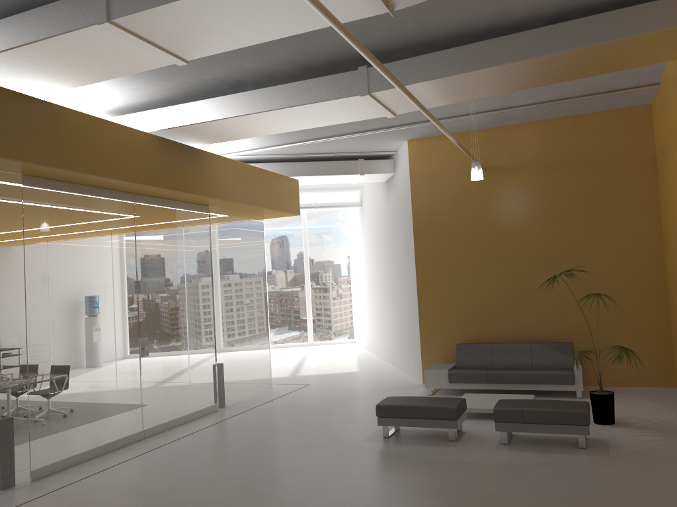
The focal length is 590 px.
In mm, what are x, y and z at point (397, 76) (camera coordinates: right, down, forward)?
(641, -1938, 6425)

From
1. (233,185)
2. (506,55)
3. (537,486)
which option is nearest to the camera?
(537,486)

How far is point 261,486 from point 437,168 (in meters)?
6.80

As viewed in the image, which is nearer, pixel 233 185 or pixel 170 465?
pixel 170 465

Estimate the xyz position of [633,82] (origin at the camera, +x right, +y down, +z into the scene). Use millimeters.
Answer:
(4158, -2407, 8259)

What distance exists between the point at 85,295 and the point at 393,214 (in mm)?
6901

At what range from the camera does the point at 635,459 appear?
5812 millimetres

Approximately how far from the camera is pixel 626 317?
9414 mm

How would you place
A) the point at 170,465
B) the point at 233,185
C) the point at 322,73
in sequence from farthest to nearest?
the point at 233,185, the point at 322,73, the point at 170,465

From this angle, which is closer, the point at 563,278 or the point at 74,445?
the point at 74,445

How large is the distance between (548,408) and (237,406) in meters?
5.10

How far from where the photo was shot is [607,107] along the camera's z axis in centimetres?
943

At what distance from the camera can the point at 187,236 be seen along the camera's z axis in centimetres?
894

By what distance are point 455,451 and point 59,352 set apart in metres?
4.57

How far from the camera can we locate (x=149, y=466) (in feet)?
21.4

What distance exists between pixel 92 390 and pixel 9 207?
2351mm

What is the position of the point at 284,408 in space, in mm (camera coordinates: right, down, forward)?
(-848, 2439, 9223)

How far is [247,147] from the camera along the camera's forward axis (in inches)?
424

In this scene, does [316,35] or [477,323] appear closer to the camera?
[316,35]

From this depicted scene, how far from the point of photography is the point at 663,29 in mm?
5430

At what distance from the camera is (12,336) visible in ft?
20.0

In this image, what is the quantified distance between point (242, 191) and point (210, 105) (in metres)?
2.33

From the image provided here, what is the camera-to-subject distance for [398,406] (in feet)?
23.1
